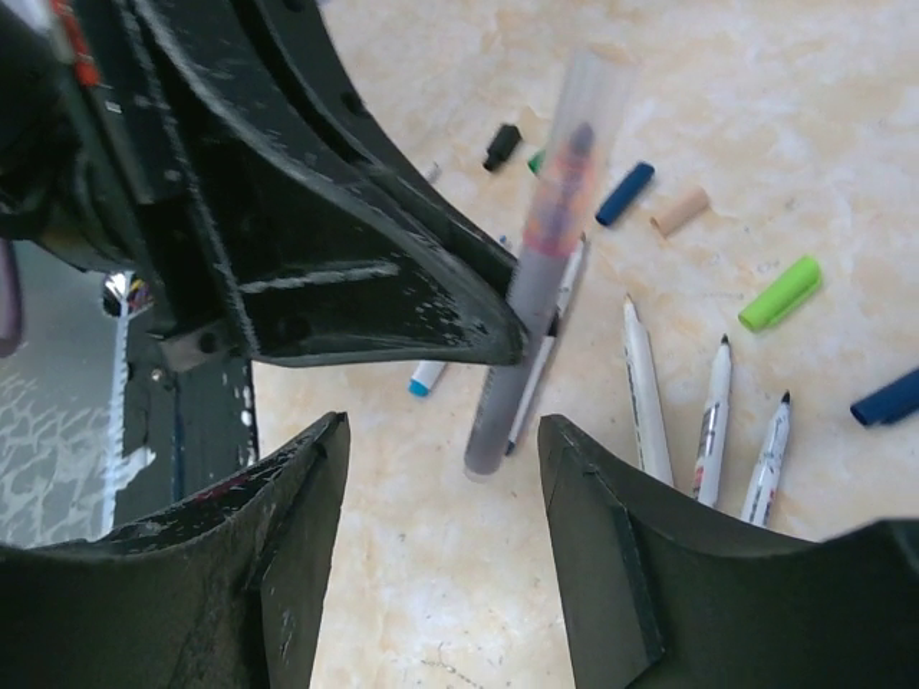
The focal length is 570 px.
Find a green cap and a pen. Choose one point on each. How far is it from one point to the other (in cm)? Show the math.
Green cap: pixel (799, 280), depth ≈ 25.8 cm
Pen: pixel (712, 434), depth ≈ 24.7 cm
Gap in the image plane ≈ 8.3 cm
Depth gap = 25.8 - 24.7 = 1.1 cm
Distance = √(gap in the image plane² + depth gap²) = √(8.3² + 1.1²) = 8.4 cm
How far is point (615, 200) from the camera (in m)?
0.320
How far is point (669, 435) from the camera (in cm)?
26.2
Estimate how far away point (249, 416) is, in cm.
37.5
